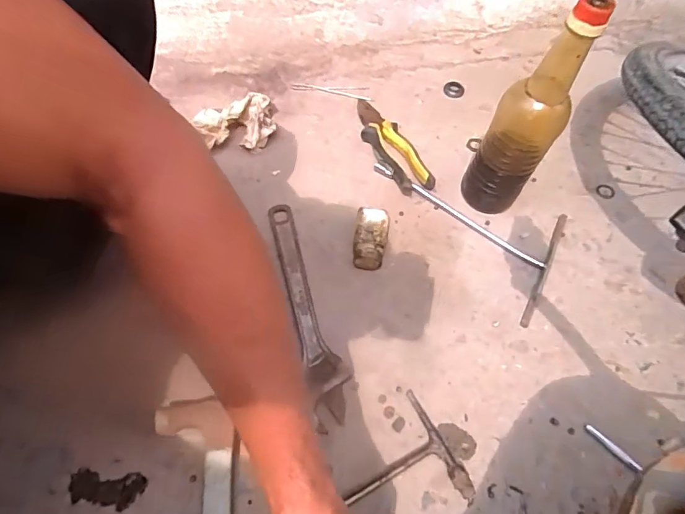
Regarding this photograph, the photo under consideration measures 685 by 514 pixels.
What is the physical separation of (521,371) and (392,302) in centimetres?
16.7

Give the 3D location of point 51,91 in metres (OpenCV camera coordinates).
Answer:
(-0.122, -0.070, 0.192)

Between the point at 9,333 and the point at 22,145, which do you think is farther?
the point at 9,333

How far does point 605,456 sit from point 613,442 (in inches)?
0.69

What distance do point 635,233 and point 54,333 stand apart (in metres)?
0.75

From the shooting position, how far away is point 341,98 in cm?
73.6

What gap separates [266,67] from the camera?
759mm

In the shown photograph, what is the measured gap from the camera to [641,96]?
1.604ft

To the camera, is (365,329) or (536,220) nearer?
(365,329)

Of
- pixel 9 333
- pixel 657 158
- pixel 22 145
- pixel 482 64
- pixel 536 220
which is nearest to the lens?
pixel 22 145

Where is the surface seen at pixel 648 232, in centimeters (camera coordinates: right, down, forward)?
(41.9, -3.3, 62.6)

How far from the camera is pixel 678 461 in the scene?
0.33 metres

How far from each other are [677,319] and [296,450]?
522 millimetres

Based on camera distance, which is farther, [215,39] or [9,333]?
[215,39]

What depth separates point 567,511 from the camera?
462 mm

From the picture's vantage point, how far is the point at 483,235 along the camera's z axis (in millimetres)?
617

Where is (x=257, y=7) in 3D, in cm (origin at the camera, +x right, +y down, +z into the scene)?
(-14.4, -42.3, 77.7)

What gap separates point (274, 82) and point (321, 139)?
5.59 inches

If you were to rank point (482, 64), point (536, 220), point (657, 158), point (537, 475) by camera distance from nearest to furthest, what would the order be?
point (537, 475)
point (536, 220)
point (657, 158)
point (482, 64)

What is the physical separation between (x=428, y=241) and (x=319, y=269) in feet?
0.50

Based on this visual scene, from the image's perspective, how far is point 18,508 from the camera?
44.8 cm

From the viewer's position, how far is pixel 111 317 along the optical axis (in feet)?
1.78

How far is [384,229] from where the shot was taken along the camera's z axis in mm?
567
